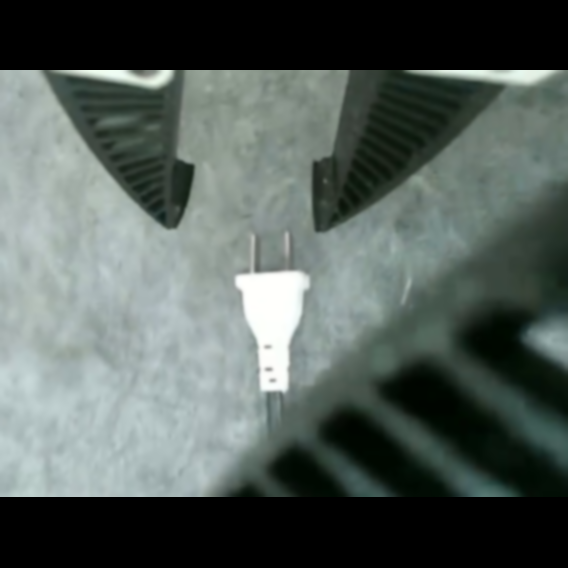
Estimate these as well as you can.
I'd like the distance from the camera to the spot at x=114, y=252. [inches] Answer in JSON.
{"answer_in": 6.8}
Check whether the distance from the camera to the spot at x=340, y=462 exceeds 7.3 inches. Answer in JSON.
{"answer": false}
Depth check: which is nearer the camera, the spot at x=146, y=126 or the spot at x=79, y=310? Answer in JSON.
{"answer": "spot at x=146, y=126"}
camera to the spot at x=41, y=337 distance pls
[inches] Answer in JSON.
{"answer_in": 6.7}
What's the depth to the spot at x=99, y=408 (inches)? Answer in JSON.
{"answer_in": 6.3}
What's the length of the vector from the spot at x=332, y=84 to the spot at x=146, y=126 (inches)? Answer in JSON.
{"answer_in": 3.9}
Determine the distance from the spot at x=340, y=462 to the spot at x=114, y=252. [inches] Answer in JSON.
{"answer_in": 4.3}
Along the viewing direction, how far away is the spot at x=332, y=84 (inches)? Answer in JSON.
{"answer_in": 6.7}
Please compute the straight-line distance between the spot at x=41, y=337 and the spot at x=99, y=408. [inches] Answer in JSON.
{"answer_in": 1.4}
